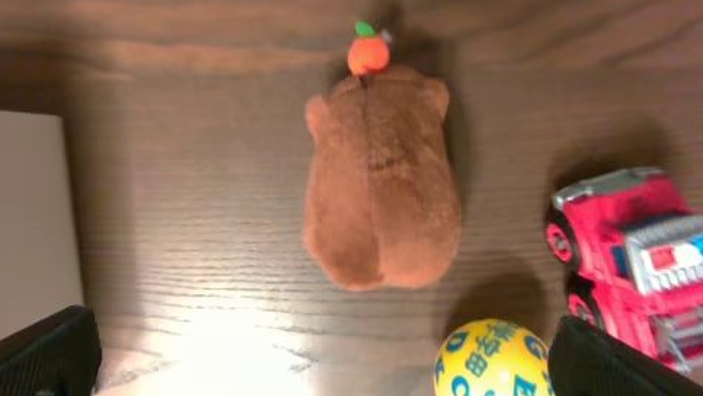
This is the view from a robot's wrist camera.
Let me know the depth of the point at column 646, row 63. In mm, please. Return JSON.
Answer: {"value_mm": 280}
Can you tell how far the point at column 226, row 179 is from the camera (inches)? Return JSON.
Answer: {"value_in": 11.4}
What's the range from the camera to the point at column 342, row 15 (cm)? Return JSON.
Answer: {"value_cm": 27.9}
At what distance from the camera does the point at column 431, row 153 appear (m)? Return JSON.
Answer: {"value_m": 0.230}
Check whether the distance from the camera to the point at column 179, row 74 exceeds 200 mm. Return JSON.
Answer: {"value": true}
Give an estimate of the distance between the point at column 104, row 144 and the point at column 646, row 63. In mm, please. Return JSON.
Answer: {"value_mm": 331}
